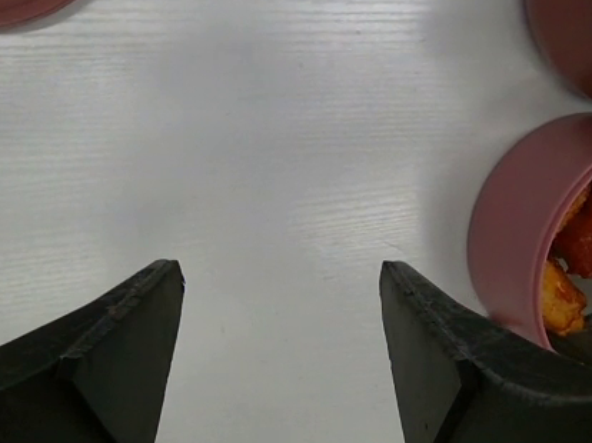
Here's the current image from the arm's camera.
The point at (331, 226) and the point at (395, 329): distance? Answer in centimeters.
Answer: 18.1
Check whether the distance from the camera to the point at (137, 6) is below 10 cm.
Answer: no
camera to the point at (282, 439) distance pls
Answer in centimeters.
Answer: 33.7
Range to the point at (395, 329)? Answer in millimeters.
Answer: 127
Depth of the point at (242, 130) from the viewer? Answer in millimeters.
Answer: 283
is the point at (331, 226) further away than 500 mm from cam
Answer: no
